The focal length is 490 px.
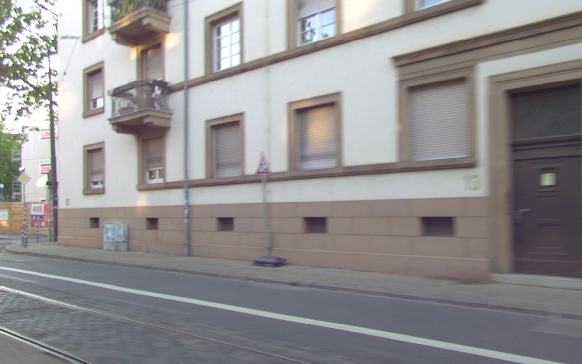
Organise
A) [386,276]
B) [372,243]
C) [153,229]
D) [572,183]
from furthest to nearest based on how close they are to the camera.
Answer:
[153,229] > [372,243] > [386,276] > [572,183]

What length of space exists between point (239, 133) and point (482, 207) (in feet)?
25.2

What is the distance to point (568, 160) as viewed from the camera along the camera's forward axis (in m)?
9.08

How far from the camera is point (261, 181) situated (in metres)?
13.8

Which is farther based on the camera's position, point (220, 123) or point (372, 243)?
point (220, 123)

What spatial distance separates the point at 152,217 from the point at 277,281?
822cm

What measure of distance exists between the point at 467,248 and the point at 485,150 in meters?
1.94

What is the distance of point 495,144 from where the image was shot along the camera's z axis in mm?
9658

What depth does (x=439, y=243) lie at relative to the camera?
10.4 meters

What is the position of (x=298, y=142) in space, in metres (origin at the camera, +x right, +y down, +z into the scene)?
(0.20, -1.01, 13.27)

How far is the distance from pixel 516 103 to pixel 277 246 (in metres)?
6.83

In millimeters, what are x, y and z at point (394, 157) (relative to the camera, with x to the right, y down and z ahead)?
(2332, -533, 11150)

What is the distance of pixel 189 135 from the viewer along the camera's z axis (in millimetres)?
16202

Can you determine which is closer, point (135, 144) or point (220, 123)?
point (220, 123)

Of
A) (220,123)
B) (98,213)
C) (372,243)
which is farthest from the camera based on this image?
(98,213)

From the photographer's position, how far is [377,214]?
37.3 ft

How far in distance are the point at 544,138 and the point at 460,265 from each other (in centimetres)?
287

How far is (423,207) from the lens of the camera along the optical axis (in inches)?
418

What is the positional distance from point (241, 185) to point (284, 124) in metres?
2.30

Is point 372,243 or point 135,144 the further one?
point 135,144

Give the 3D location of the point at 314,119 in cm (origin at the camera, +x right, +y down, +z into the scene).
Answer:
(60, -158, 1299)

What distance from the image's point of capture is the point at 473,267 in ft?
32.2

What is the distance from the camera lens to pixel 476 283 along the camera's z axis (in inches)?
373
